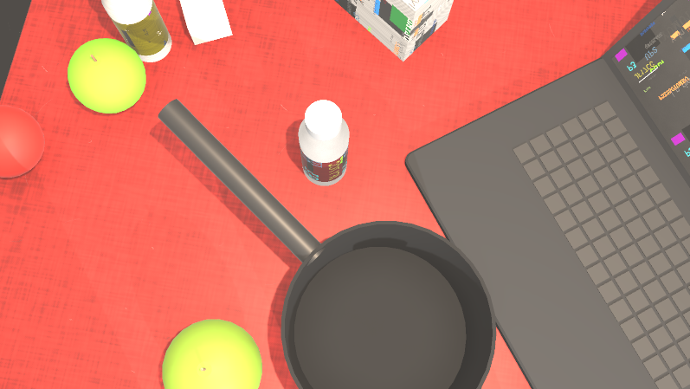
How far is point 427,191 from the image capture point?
63.0 centimetres

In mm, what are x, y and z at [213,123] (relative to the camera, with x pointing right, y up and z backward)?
(-132, 71, -655)

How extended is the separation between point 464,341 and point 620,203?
202mm

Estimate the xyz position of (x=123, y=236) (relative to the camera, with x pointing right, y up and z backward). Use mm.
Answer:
(-212, -41, -625)

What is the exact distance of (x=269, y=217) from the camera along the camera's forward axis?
20.81 inches

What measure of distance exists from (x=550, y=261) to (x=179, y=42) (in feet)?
1.406

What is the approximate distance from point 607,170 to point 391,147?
21.0 cm

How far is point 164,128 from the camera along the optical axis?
653mm

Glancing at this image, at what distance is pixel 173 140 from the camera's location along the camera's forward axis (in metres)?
0.650

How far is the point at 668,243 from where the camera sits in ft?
2.039

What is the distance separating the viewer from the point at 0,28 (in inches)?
31.30

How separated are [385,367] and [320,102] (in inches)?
9.76

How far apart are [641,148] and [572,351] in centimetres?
21.1

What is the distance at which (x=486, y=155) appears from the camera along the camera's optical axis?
2.102ft

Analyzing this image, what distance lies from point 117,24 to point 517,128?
0.393 m

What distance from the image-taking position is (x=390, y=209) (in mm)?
637

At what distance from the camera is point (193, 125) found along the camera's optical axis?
0.528 metres

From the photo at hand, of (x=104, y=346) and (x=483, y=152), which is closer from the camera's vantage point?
(x=104, y=346)

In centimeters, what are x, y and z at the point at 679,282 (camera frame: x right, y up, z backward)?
(31.2, -8.2, -61.2)
